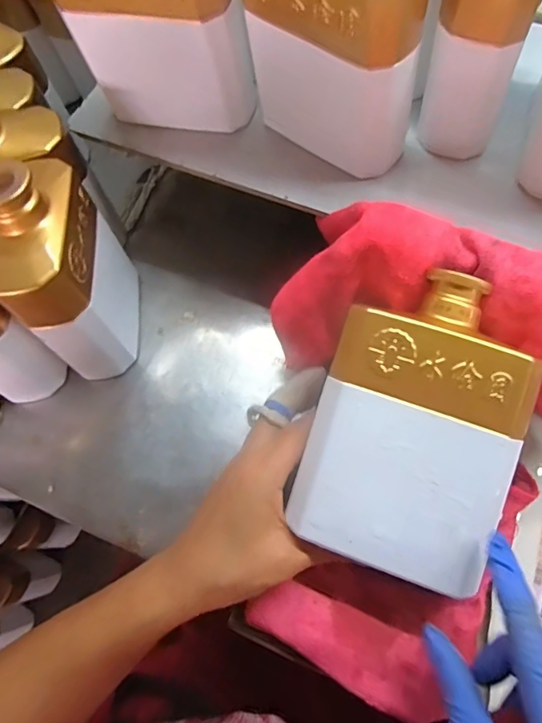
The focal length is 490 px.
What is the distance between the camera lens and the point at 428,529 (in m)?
0.259

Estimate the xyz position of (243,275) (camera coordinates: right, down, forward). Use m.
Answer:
(-0.025, -0.084, 0.463)

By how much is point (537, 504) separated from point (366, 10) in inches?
13.26

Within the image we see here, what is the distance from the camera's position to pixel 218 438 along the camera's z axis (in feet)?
1.288

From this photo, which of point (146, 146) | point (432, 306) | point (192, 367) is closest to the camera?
point (432, 306)

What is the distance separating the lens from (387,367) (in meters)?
0.261

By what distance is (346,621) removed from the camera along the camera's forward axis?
29.6 cm

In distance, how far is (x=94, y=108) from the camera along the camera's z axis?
0.377 meters

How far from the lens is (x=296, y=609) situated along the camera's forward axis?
299 mm

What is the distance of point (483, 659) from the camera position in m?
0.256

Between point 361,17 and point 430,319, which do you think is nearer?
point 361,17

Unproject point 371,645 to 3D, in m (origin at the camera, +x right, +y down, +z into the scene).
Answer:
(0.058, 0.160, 0.290)

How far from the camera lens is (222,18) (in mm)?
277

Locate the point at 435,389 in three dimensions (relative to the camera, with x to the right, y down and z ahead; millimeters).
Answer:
(88, 15, 254)

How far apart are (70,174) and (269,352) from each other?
0.199 metres

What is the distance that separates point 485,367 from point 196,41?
260mm

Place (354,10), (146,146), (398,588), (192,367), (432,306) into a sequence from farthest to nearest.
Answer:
(192,367) > (146,146) > (398,588) > (432,306) > (354,10)

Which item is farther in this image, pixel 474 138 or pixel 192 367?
pixel 192 367

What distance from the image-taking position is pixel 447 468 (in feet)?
0.832

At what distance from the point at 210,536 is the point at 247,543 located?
0.021 metres

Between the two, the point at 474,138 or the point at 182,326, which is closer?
the point at 474,138

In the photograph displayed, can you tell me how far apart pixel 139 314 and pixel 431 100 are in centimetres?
29.1

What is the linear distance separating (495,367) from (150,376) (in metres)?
0.275
